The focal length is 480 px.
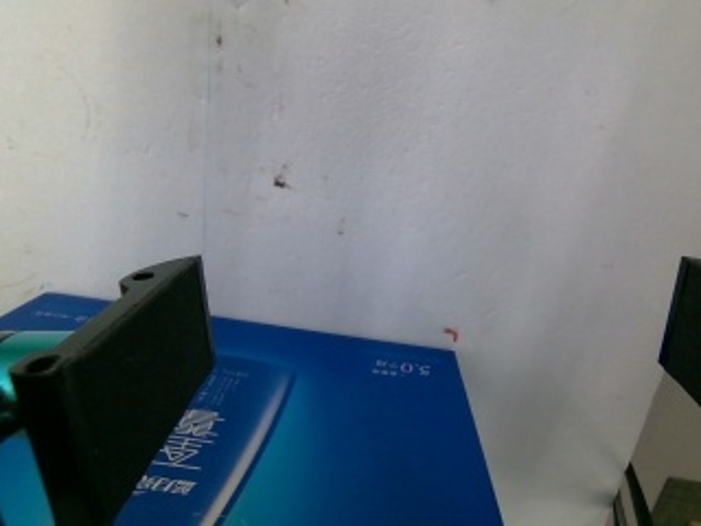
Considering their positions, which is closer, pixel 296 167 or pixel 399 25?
pixel 399 25

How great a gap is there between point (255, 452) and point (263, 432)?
12 mm

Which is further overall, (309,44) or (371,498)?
(309,44)

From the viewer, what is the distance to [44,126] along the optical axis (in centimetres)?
26.1

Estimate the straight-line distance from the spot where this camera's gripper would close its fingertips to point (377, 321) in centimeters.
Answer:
17.9

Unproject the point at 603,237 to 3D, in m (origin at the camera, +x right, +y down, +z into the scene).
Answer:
(0.149, -0.015, 0.267)

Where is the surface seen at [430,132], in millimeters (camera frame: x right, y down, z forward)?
(43, -70, 253)

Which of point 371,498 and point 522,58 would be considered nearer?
point 371,498

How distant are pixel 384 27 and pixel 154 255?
6.98 inches

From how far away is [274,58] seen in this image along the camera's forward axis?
0.24 m

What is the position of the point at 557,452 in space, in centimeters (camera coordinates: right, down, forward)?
(14.4, 13.2, 31.7)

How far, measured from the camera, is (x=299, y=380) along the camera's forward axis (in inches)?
9.56

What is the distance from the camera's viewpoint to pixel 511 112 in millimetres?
248

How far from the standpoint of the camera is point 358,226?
27.1 cm

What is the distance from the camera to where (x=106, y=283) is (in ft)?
0.95

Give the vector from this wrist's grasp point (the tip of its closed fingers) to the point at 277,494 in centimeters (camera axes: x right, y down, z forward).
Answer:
(-4.7, 7.6, 6.3)

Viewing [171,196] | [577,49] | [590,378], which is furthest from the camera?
[590,378]

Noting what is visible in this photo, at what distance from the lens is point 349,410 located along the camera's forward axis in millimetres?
225

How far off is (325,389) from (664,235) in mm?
215

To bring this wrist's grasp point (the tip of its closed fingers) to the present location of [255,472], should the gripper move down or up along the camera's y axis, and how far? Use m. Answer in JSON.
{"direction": "down", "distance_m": 0.072}

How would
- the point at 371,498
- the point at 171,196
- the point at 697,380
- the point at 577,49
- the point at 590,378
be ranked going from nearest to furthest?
the point at 697,380
the point at 371,498
the point at 577,49
the point at 171,196
the point at 590,378

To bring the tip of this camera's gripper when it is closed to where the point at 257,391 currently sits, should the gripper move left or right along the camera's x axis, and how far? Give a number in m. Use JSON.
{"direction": "left", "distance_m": 0.064}

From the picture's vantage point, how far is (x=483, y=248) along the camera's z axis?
27.2 centimetres

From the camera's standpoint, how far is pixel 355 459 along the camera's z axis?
19.6cm

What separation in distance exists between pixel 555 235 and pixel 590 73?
0.09 m

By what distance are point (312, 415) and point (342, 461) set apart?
0.03 m

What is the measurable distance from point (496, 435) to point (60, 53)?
33.4 cm
